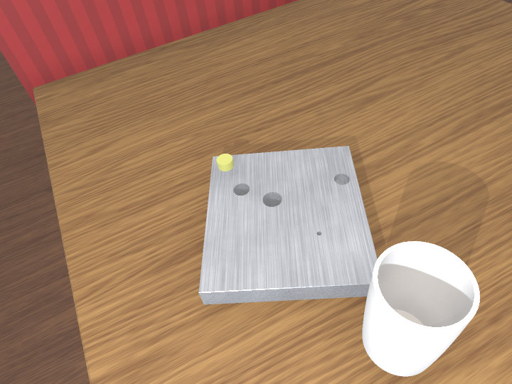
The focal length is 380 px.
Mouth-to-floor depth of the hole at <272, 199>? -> 0.021 meters
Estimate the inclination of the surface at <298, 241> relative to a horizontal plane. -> 0°
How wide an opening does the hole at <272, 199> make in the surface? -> 0.019 meters
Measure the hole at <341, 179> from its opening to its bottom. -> 0.007 meters
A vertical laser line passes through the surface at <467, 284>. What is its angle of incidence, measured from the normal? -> 90°
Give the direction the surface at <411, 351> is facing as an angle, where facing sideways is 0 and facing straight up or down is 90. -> 1°
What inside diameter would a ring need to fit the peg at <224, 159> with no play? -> 0.018 meters
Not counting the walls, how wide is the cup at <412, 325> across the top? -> 0.055 meters
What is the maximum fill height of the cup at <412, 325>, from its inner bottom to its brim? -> 0.091 meters
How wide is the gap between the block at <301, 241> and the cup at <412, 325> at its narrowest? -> 0.009 meters
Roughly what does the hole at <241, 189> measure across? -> 0.017 meters
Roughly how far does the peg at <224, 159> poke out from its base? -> 0.010 meters
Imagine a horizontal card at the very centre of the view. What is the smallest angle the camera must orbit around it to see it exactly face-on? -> 42°
